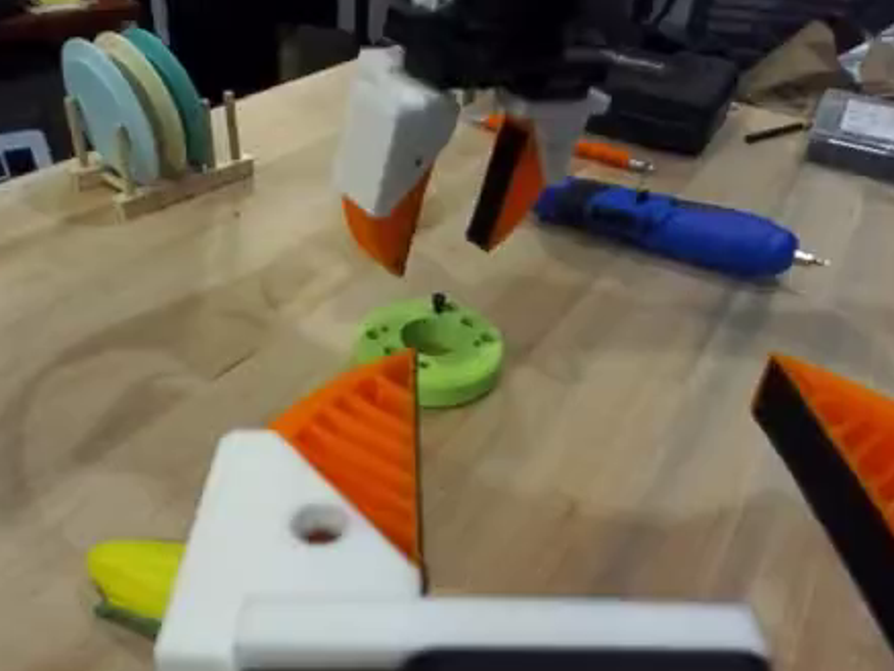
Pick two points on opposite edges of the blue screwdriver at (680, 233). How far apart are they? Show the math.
Physical span: about 4.6 cm
Endpoints: (673, 259), (690, 200)
Apparent span = sqrt((690 - 673)^2 + (259 - 200)^2) = 61 px
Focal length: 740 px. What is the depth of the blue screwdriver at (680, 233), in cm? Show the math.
Depth = focal length * physical span / apparent span = 740 * 4.6 / 61 = 55.8 cm
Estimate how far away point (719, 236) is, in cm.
54.9
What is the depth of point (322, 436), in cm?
15.8
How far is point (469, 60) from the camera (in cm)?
30.9
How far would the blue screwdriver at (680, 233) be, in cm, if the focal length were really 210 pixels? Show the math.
Depth = focal length * physical span / apparent span = 210 * 4.6 / 61 = 15.8 cm
